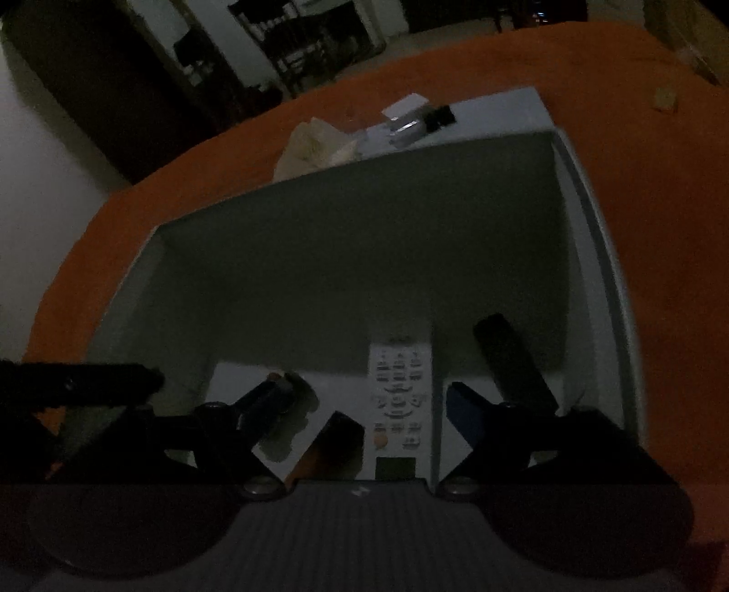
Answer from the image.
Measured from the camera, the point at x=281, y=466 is 10 inches away.
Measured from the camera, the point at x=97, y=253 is 31 inches away.
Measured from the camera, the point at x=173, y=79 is 39 inches away.
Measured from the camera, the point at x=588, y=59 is 15 inches away.
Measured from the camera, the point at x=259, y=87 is 94 inches away.
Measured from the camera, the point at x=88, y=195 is 46 inches away.
